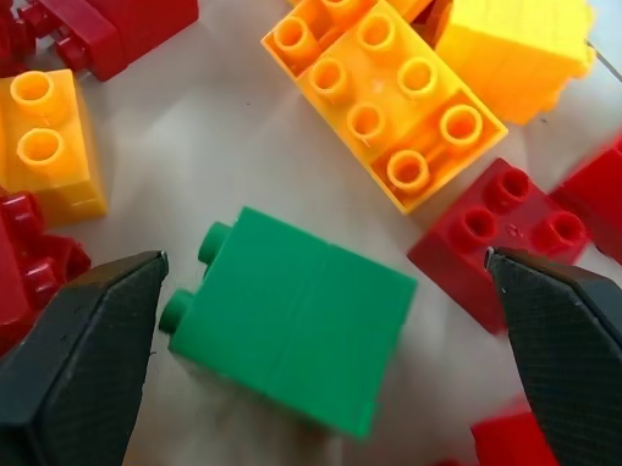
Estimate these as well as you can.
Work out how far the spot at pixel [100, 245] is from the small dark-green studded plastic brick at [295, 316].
2.3 in

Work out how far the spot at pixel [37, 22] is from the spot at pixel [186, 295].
3.5 in

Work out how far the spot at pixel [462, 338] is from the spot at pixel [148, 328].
3.1 in

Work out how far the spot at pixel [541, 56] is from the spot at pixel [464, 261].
2.4 in

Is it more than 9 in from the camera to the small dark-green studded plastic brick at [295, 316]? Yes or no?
no

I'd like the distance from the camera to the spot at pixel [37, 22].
4.9 in

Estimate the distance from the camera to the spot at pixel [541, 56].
5.0 in

